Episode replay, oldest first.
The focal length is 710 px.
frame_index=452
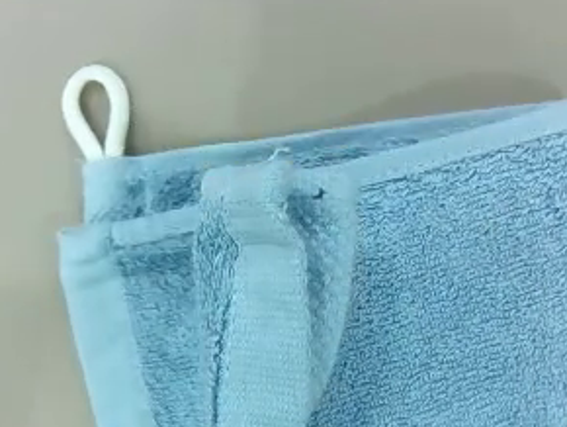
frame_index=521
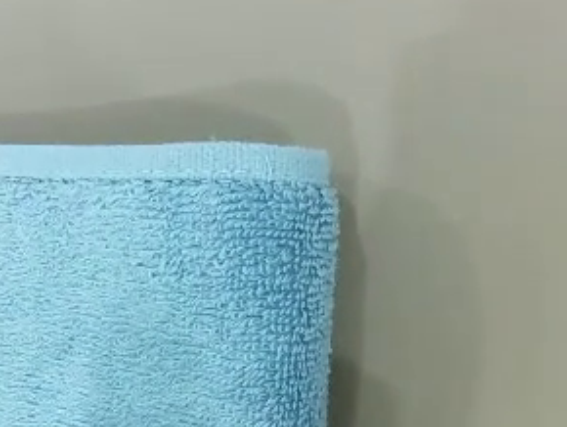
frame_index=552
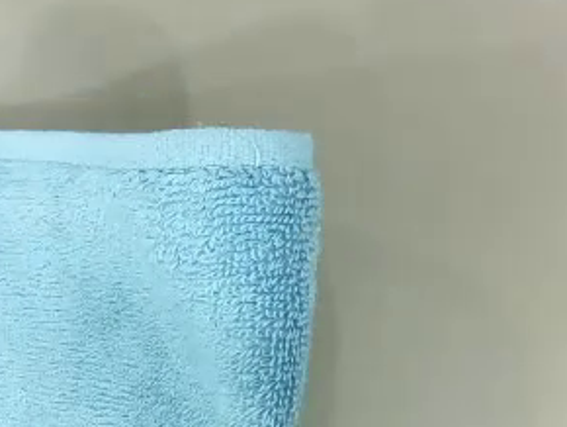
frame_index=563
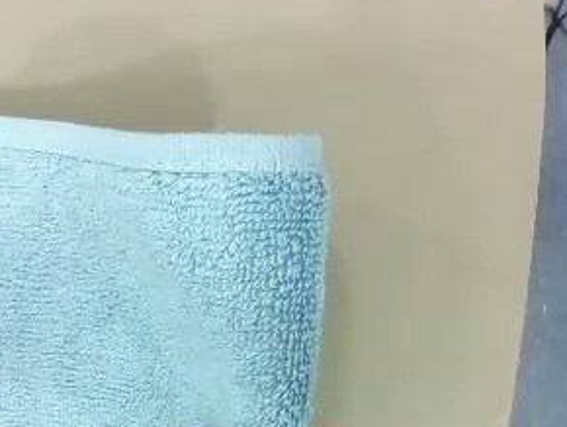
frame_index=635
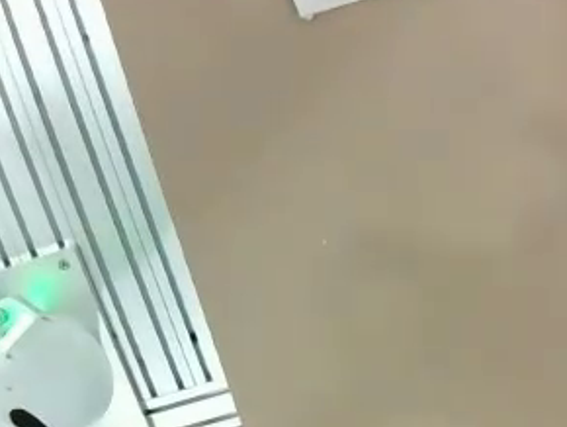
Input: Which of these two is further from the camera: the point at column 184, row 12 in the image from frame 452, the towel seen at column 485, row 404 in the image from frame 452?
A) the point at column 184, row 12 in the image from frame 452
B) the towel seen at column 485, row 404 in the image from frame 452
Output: A) the point at column 184, row 12 in the image from frame 452
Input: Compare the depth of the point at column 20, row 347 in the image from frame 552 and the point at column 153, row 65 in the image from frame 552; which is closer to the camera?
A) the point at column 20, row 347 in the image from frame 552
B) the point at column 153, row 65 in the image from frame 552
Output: A) the point at column 20, row 347 in the image from frame 552
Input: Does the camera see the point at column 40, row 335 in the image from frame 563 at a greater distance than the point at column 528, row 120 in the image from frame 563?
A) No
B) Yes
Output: A) No
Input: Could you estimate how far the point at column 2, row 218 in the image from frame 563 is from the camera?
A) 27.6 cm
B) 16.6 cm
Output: B) 16.6 cm
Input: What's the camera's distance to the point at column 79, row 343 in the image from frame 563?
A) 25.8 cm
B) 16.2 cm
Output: B) 16.2 cm
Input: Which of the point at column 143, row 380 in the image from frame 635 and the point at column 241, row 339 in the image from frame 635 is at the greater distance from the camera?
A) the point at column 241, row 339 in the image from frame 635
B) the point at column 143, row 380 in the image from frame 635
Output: B) the point at column 143, row 380 in the image from frame 635
